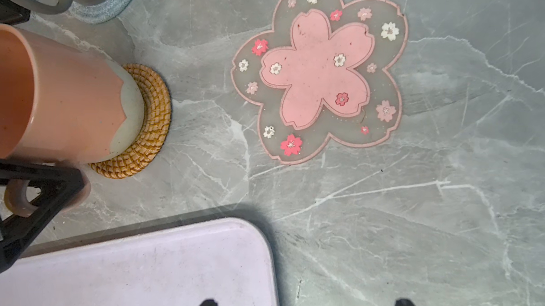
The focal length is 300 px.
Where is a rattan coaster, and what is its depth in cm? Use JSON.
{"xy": [118, 167], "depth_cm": 28.4}
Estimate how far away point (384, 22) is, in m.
0.25
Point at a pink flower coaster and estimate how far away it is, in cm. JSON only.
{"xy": [308, 70], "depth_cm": 26.1}
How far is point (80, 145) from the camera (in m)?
0.23
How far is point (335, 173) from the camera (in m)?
0.24
